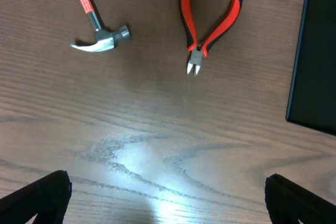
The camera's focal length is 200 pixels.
Along the gripper's own axes, the red-and-black-handled cutting pliers at (197, 53) is offset from the fingertips by 33 mm right, 31 mm up and 170 mm forward.
